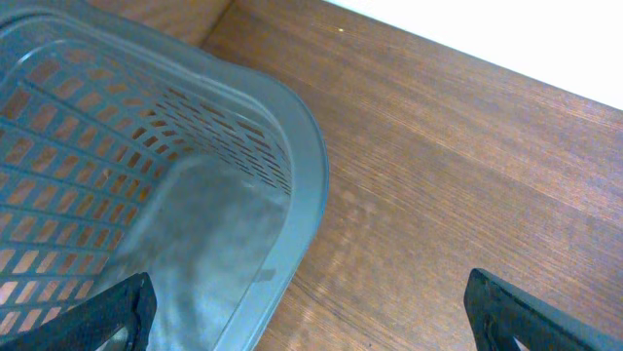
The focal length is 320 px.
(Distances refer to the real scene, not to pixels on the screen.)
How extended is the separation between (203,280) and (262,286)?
12.62 inches

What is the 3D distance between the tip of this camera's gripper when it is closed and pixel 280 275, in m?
0.059

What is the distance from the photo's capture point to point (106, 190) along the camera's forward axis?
0.396 metres

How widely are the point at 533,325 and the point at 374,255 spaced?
360 mm

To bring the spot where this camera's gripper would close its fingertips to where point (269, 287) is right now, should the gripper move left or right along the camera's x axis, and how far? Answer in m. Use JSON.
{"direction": "left", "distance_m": 0.020}

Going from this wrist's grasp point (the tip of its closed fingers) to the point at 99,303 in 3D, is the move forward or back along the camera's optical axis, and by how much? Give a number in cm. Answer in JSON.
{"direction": "back", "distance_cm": 2.2}

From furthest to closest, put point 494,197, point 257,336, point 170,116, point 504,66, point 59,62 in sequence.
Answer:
point 504,66, point 494,197, point 170,116, point 59,62, point 257,336

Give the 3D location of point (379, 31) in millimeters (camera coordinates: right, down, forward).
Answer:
(106, -233, 509)

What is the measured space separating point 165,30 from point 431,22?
16.19 inches

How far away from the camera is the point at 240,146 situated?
1.031ft

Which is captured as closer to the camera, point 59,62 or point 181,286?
point 59,62

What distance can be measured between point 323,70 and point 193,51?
33.6 centimetres

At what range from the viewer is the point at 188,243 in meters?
0.451

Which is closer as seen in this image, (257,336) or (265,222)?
(257,336)

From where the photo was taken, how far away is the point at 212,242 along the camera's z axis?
0.446m

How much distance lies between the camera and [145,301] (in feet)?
0.298

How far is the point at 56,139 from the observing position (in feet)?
1.022

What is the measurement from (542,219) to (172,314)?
501 millimetres

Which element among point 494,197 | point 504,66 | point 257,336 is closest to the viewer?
point 257,336

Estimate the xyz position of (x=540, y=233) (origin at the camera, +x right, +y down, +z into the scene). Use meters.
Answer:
(0.285, 0.072, 0.393)

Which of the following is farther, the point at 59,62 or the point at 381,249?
the point at 381,249

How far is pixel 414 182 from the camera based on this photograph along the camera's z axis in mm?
436

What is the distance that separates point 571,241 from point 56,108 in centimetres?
59.2

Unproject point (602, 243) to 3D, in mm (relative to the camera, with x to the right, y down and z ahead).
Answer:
(350, 81, 380)

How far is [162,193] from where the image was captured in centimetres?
47.6

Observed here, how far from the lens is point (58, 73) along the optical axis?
0.277 m

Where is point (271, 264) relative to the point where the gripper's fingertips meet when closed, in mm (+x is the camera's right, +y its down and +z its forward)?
(-20, 9, 58)
